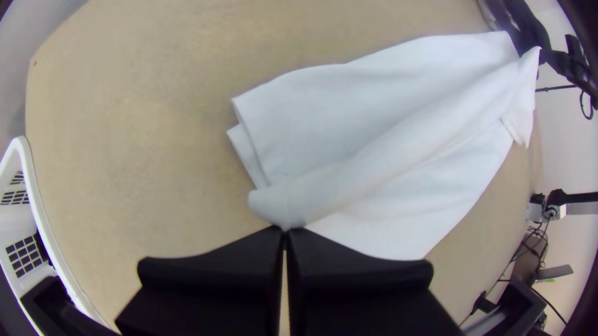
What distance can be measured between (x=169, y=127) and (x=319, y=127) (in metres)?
0.120

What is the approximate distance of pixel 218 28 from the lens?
15.3cm

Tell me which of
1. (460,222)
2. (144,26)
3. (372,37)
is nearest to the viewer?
(144,26)

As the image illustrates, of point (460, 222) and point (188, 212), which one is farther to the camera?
point (460, 222)

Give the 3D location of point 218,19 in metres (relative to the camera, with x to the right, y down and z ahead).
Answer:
(-0.059, -0.138, 0.152)

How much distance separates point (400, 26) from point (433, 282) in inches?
13.11

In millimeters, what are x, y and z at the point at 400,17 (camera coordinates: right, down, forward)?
(141, -187, 181)

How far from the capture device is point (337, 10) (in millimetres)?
169

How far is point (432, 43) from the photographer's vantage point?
0.179 m

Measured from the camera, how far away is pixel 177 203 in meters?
0.158

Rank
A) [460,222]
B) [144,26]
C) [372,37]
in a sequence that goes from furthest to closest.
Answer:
[460,222] → [372,37] → [144,26]

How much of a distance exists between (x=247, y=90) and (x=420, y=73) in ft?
0.590

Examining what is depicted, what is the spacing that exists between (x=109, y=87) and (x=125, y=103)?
0.030 meters

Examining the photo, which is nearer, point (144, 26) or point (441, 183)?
point (144, 26)

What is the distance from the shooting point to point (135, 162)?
150 mm

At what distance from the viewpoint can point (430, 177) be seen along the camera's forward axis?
0.175 metres

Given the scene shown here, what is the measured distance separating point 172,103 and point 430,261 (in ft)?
1.069

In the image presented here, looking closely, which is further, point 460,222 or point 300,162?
point 460,222

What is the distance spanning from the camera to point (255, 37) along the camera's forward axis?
0.521ft

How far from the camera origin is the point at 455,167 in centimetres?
17.9

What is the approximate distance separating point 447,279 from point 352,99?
0.959 ft

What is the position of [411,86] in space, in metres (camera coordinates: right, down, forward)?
(0.128, -0.086, 0.177)

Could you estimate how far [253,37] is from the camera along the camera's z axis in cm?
15.9
